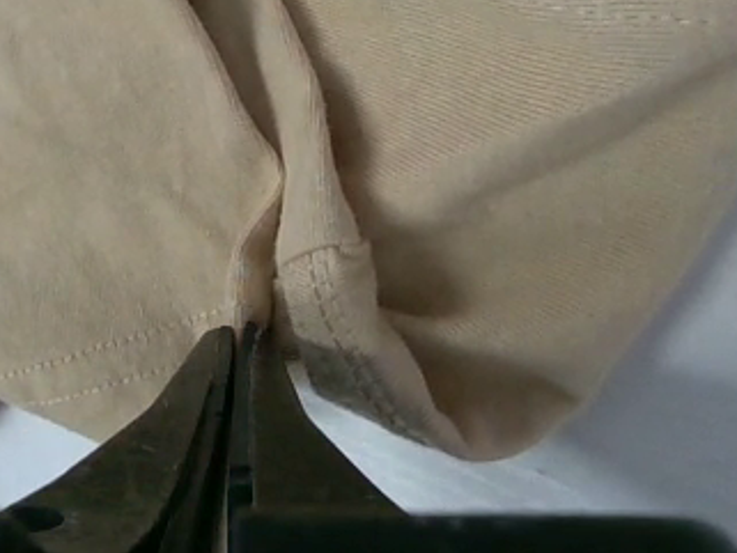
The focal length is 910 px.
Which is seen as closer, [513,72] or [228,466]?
[228,466]

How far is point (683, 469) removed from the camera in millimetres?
139

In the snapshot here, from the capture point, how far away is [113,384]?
0.608 ft

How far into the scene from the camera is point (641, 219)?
5.05 inches

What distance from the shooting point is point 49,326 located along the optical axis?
0.607 feet

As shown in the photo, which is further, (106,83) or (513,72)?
(106,83)

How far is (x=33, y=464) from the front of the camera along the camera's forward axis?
0.794ft

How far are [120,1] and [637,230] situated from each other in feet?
0.309

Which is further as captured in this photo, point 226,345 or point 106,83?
point 106,83

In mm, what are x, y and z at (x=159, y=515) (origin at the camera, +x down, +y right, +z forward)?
(20, -18, 75)

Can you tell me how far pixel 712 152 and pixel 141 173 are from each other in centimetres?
9.9

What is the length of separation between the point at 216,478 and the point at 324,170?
0.220 feet

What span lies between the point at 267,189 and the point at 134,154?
30mm

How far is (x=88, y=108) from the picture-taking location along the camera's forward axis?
6.45 inches

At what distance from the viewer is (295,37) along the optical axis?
147mm

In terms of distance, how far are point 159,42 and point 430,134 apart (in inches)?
2.04

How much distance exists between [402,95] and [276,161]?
26 millimetres

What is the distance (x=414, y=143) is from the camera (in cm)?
14.1

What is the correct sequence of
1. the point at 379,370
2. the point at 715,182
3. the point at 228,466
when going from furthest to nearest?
the point at 379,370, the point at 715,182, the point at 228,466

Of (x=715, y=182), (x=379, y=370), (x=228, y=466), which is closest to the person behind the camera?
(x=228, y=466)

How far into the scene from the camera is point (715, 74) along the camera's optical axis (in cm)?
11.2

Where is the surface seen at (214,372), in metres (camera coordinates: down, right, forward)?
(0.013, -0.021, 0.121)

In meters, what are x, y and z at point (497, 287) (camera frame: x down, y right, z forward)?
(0.002, 0.020, 0.144)
